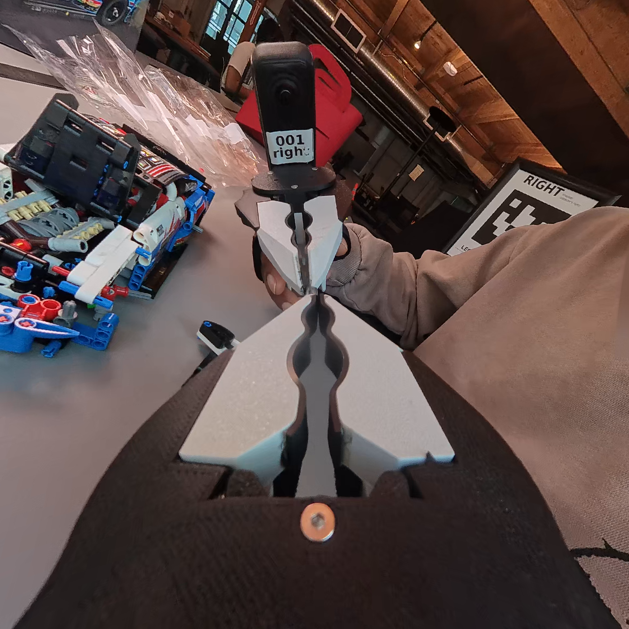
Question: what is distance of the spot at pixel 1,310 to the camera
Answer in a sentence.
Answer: The spot at pixel 1,310 is at a depth of 13.3 centimeters.

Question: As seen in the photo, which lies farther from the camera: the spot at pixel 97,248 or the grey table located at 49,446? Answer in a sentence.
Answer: Of the spot at pixel 97,248 and the grey table located at 49,446, the one sitting further away is the spot at pixel 97,248.

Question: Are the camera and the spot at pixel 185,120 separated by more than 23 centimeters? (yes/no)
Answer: Yes

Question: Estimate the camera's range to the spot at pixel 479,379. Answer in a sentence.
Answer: From the viewpoint of this photo, the spot at pixel 479,379 is 29.7 centimeters away.

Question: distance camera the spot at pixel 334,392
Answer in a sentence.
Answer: The distance between the lens and the spot at pixel 334,392 is 8.0 centimeters.

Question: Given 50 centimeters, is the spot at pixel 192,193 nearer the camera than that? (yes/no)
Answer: Yes

